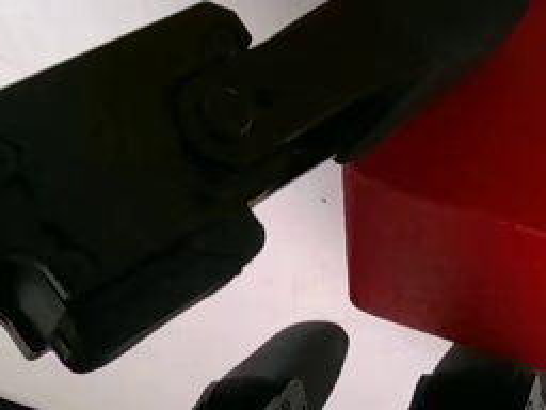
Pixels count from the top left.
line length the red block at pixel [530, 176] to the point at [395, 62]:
3.1 cm
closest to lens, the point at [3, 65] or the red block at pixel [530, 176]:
The red block at pixel [530, 176]
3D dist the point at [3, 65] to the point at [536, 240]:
18.0 cm
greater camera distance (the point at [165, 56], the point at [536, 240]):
The point at [536, 240]
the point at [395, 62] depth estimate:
10.4 cm
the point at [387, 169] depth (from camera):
12.4 cm
